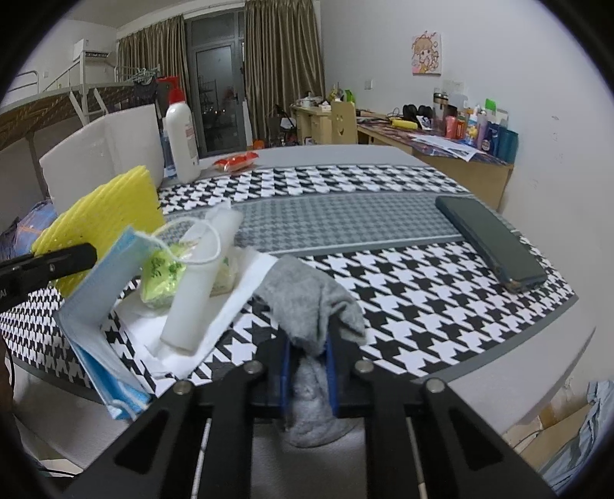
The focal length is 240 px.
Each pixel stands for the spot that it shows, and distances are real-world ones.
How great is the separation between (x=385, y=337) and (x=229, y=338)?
0.10 meters

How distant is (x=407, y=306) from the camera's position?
148 mm

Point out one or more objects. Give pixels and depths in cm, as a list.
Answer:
- dark flat case [491,242]: 18.4 cm
- grey sock [307,299]: 10.9 cm
- yellow sheet [108,207]: 11.7 cm
- cluttered desk [461,154]: 56.9 cm
- white foam roll [200,276]: 13.7 cm
- green packet [161,269]: 14.2 cm

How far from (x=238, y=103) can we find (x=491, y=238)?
3.99 m

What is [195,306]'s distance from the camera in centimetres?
12.8

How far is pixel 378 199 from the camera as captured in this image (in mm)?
275

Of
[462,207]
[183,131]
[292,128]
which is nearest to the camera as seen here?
[462,207]

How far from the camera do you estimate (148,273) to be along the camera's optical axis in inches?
5.44

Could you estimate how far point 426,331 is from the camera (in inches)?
5.19

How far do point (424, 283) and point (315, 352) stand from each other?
11.1cm

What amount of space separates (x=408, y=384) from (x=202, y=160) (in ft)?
1.83

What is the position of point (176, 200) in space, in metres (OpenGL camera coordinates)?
(-0.193, 0.089, -0.300)

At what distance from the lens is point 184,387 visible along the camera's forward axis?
62 millimetres

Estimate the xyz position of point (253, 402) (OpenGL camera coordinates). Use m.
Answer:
(-0.017, -0.045, -0.064)

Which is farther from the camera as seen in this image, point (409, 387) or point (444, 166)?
point (444, 166)

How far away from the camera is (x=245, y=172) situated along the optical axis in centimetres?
36.7

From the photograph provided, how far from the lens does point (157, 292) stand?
0.440ft

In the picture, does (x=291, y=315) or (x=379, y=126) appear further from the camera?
(x=379, y=126)
